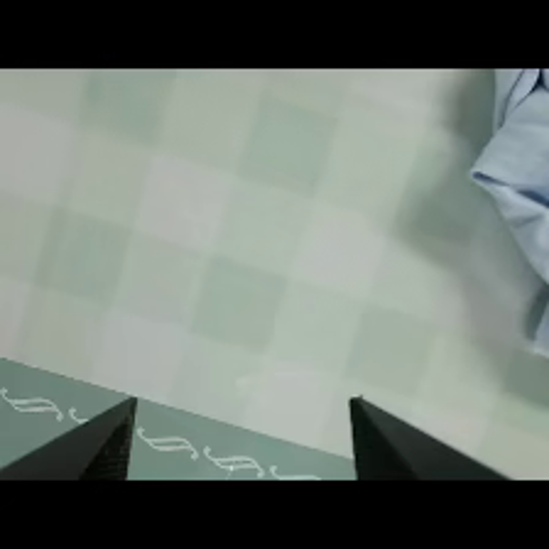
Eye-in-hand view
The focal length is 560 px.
Input: distance from camera to the surface at column 520, row 153?
Output: About 264 mm from the camera.
Input: distance from camera to the surface at column 106, row 427?
Output: About 164 mm from the camera.
Input: distance from camera to the surface at column 96, row 437?
Output: About 157 mm from the camera.
Input: distance from camera to the surface at column 50, row 295?
Output: About 275 mm from the camera.
Input: distance from camera to the surface at column 87, row 425?
Output: About 165 mm from the camera.
Input: distance from camera to the surface at column 363, row 366?
Output: About 284 mm from the camera.
Input: What's the camera's distance to the surface at column 503, row 162?
Output: Approximately 265 mm.
